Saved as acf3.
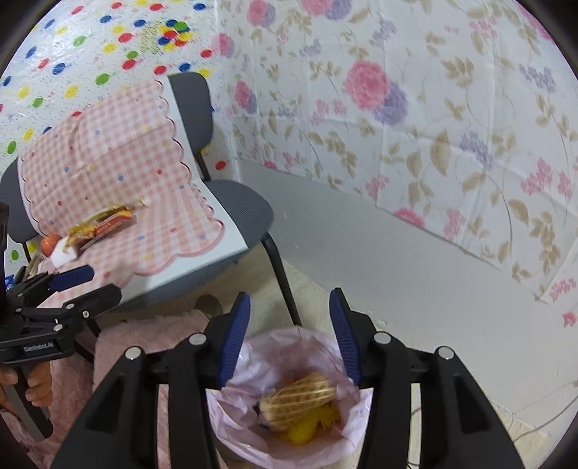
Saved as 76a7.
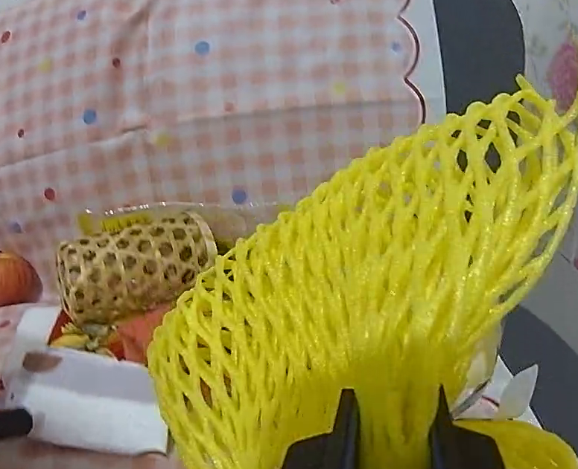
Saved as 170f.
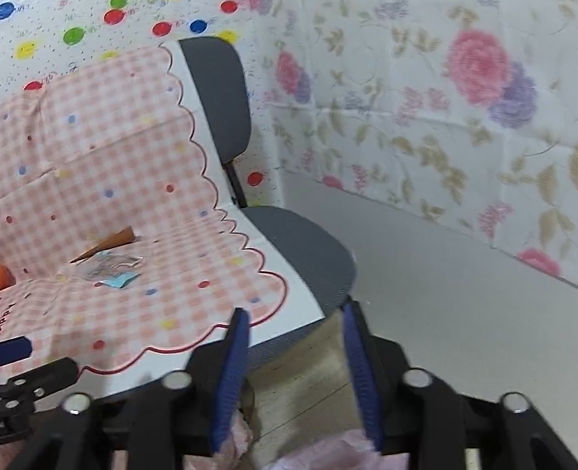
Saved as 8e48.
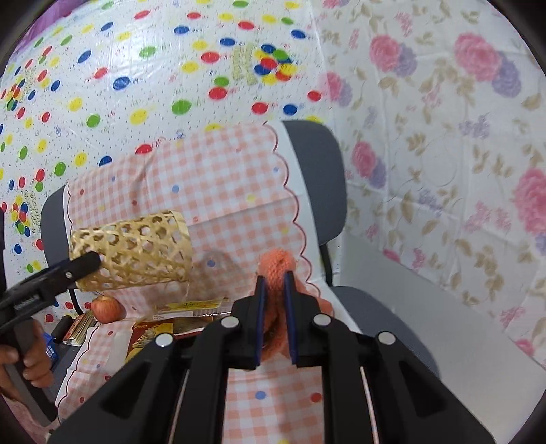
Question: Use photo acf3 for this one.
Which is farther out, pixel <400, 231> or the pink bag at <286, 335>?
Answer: Pixel <400, 231>

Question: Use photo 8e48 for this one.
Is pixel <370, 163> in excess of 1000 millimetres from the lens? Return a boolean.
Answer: False

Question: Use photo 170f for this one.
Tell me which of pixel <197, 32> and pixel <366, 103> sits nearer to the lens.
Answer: Pixel <366, 103>

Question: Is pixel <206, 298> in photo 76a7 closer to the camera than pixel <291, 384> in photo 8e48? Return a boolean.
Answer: True

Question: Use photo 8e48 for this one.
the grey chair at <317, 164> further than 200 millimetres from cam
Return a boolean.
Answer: True

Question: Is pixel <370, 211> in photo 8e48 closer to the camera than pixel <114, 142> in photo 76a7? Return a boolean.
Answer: False

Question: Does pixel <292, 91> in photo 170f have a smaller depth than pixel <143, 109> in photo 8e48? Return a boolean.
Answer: False

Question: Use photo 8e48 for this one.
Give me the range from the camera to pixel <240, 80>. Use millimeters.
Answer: 483 millimetres

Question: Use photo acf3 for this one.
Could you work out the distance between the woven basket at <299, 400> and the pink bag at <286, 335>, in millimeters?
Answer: 171 millimetres

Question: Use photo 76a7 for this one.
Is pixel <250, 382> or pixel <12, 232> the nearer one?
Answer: Pixel <250, 382>

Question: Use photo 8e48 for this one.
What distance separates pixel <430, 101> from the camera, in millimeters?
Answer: 287 millimetres

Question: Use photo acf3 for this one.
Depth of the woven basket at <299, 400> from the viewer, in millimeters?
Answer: 395 millimetres

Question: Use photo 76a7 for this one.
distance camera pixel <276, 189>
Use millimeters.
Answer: 477 millimetres

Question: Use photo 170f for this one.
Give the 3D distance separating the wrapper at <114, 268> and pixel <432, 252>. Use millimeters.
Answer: 551 millimetres

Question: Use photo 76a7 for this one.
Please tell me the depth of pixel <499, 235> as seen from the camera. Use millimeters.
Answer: 96 millimetres

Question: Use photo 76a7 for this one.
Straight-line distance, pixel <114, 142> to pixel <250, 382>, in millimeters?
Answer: 389 millimetres

